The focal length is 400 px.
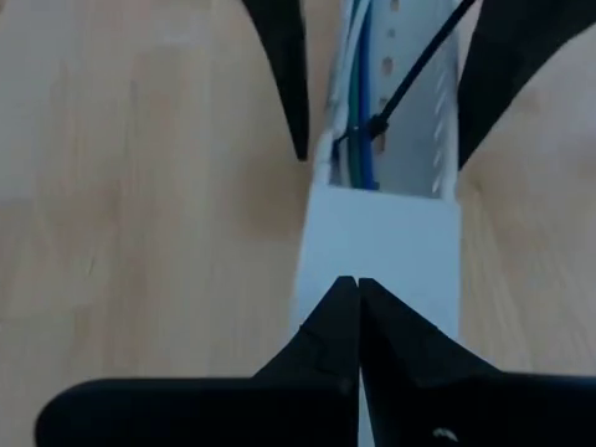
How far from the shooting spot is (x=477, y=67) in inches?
6.05

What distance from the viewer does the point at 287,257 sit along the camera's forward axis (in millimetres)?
187

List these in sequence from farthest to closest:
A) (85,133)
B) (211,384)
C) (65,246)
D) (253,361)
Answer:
1. (85,133)
2. (65,246)
3. (253,361)
4. (211,384)

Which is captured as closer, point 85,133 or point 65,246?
point 65,246

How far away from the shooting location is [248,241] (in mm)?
191

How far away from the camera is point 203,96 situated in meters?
0.227

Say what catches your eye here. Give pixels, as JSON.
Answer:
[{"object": "cover", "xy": [390, 242]}]

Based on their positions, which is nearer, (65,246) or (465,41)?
(65,246)

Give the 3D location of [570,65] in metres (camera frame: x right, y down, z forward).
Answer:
(0.161, -0.094, 0.232)

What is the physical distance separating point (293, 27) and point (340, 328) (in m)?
0.105

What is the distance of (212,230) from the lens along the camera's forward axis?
7.65 inches

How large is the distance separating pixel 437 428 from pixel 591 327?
0.528ft

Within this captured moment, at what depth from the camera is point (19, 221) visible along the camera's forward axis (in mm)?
200

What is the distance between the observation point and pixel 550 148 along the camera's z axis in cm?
20.7

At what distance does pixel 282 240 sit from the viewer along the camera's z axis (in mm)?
191

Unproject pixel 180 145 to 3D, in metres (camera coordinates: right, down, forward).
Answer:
(-0.061, -0.041, 0.215)

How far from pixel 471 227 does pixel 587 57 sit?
142 mm

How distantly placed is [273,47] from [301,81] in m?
0.016
